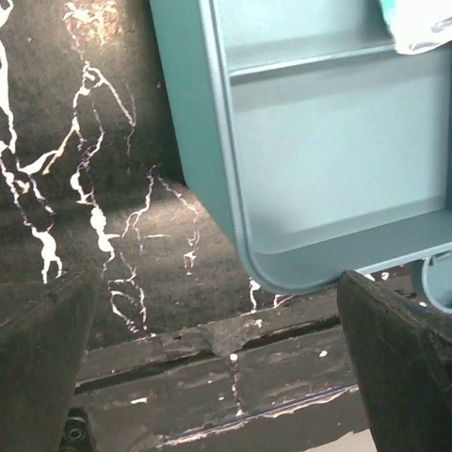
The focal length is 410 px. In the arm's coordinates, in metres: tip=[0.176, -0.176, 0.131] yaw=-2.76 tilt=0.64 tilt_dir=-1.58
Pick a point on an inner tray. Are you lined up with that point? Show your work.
Inner tray: pixel (354, 143)
Going straight down, the gripper lands at: (166, 205)
Error right in the picture: about 0.060 m
Error up in the picture: about 0.047 m
Picture right, in the arm's axes = (cos(yaw), sin(yaw)) = (cos(-2.76), sin(-2.76)) = (-0.928, -0.372)
Picture up, in the arm's axes = (-sin(yaw), cos(yaw)) = (0.372, -0.928)
Move = error right * picture right + error up * picture up = 0.060 * (-0.928, -0.372) + 0.047 * (0.372, -0.928) = (-0.038, -0.066) m
Target = tip + move = (0.176, -0.176) + (-0.038, -0.066) = (0.138, -0.242) m
Distance to move = sqrt((-0.038)^2 + (-0.066)^2) = 0.076 m
Lined up (within 0.02 m)? 0.076 >= 0.02, so no
